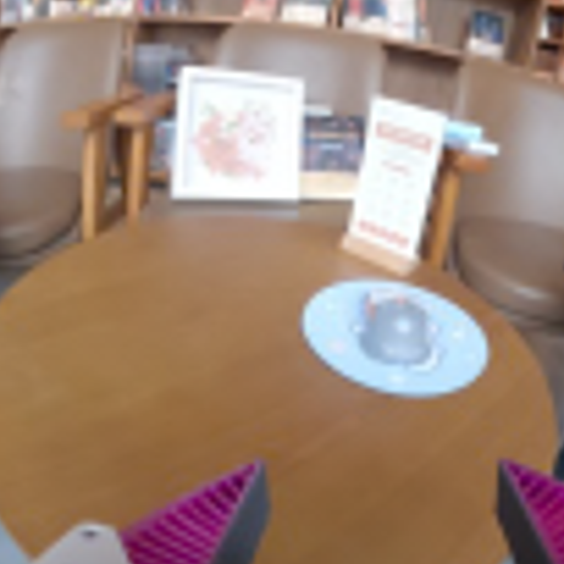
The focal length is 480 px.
[request] depth of the point at column 511, row 400
(Unit: millimeters) Digits only.
[reply] 417
[request] Is the point at column 329, row 257 nearer to the camera than the point at column 284, row 351, or the other way round?
[reply] point at column 284, row 351
[request] Please identify which of the point at column 102, row 295 and the point at column 246, row 461 is nearest the camera.
[reply] point at column 246, row 461
[request] What is the depth value of the point at column 505, row 223, in millimeters? Digits only.
[reply] 1131
[request] is the point at column 378, row 80 further away than 1700 millimeters from cam
Reply YES or NO.
[reply] NO
[request] Judging from the image, how far is the point at column 511, row 400 from the point at column 378, row 80, in millimeters? Digits only.
[reply] 949
